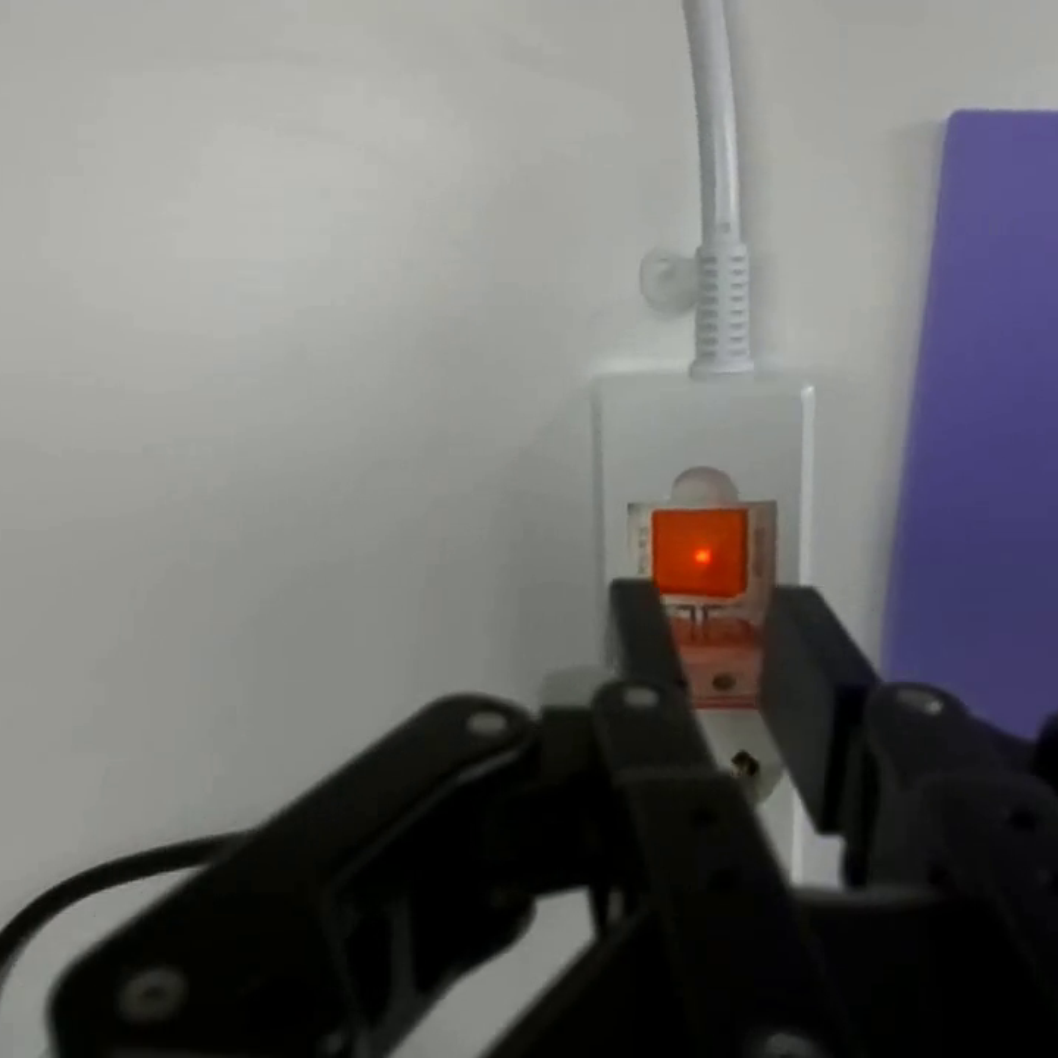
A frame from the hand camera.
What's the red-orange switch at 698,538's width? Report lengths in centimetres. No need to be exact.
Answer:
2 centimetres
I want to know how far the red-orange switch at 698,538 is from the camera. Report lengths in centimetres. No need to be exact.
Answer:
24 centimetres
